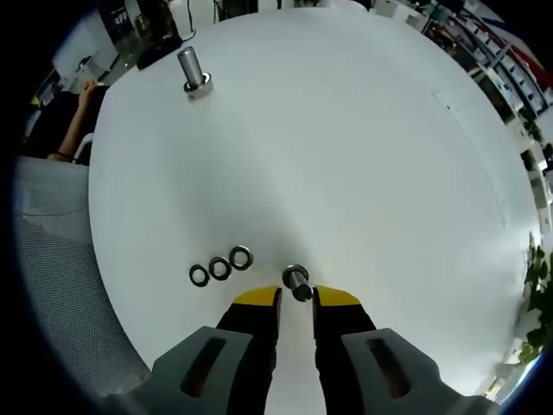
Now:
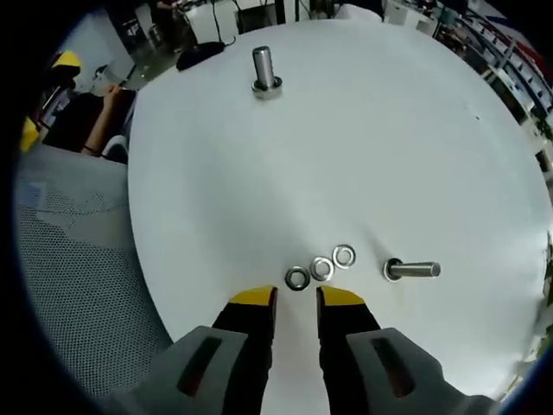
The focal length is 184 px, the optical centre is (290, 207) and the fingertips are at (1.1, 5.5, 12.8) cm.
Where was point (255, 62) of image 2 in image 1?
[182, 63]
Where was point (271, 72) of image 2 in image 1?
[199, 71]
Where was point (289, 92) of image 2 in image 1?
[220, 89]
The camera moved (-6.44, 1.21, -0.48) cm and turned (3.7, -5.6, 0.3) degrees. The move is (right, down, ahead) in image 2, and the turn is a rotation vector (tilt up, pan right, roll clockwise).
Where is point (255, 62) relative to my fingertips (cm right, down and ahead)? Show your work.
Match in image 1: (182, 63)
Lens distortion: too large to triangulate
Depth ≈ 14.7 cm
Right of the camera ≈ -3.7 cm
Down from the camera ≈ -15.4 cm
Offset = (right, down, depth) − fingertips = (-3.7, -15.4, 14.7) − (1.1, 5.5, 12.8) = (-4.8, -20.9, 1.9) cm
Between the fingers? no
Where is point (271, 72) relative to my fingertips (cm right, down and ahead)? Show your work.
Match in image 1: (199, 71)
Lens distortion: too large to triangulate
Depth ≈ 16.4 cm
Right of the camera ≈ -2.1 cm
Down from the camera ≈ -15.2 cm
Offset = (right, down, depth) − fingertips = (-2.1, -15.2, 16.4) − (1.1, 5.5, 12.8) = (-3.2, -20.7, 3.6) cm
Between the fingers? no
